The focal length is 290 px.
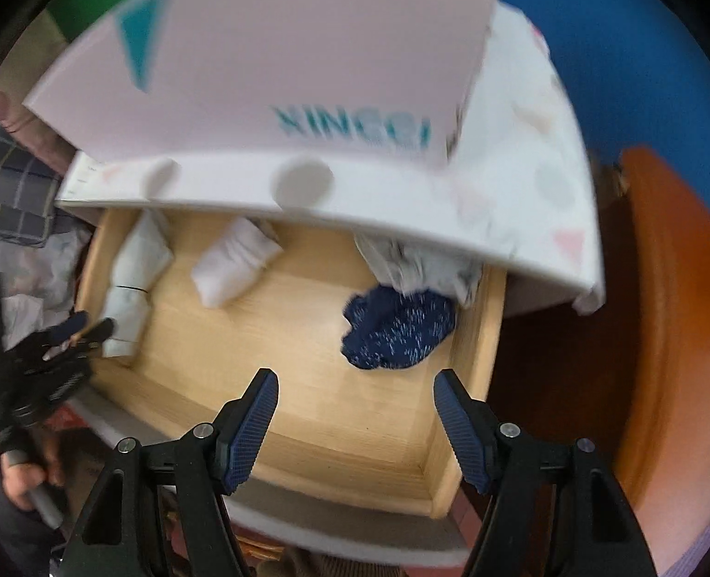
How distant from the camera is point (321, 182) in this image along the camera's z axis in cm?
13.8

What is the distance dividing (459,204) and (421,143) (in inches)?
1.40

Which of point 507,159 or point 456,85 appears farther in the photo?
point 507,159

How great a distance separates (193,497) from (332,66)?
0.143 metres

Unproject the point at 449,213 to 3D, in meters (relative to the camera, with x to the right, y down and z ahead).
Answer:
(0.046, -0.037, 0.131)

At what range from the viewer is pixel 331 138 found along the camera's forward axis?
0.132 m

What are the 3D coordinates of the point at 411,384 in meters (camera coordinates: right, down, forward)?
(0.052, 0.087, 0.248)

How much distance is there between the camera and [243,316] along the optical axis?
0.272 metres

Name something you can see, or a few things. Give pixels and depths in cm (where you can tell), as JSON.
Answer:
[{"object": "wooden drawer", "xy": [491, 319], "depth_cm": 18.5}, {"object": "white box", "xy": [287, 55]}, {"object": "crumpled grey cloth", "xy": [417, 268], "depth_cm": 22.3}, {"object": "pale rolled cloth", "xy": [234, 263], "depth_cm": 23.7}]

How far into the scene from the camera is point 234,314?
0.273 metres

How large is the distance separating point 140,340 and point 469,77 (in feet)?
1.279

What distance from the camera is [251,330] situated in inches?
10.57

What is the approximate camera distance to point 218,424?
0.073 metres

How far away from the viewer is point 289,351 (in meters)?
0.262

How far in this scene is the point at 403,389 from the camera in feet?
0.813

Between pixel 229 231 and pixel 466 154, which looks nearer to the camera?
pixel 466 154

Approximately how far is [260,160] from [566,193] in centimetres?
17.9

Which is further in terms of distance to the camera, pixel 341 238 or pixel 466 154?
pixel 341 238
